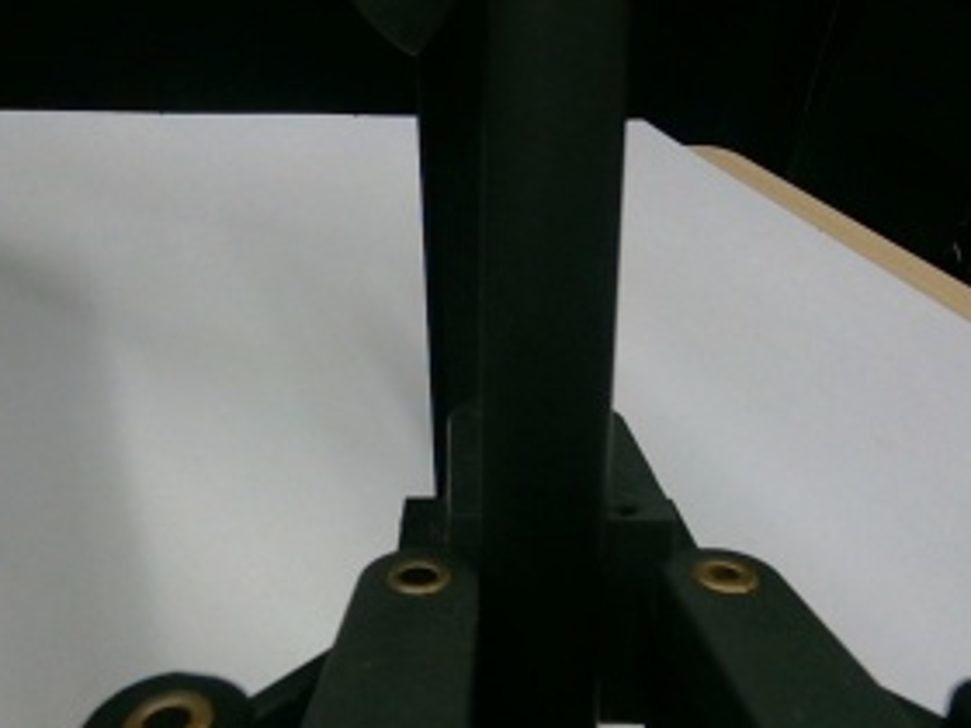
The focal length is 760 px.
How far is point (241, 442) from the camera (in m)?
0.25
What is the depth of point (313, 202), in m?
0.40
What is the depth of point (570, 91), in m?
0.06
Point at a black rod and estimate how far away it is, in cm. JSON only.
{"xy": [553, 39], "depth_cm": 6.3}
